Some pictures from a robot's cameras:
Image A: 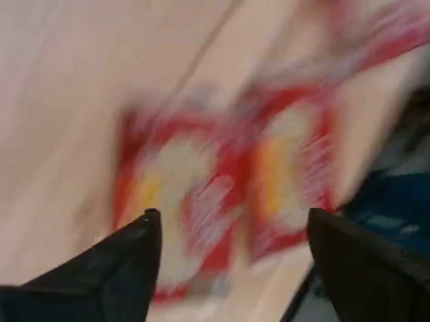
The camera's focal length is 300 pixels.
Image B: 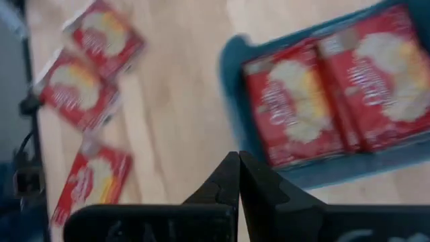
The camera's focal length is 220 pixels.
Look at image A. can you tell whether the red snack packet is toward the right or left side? right
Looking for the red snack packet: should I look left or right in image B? left
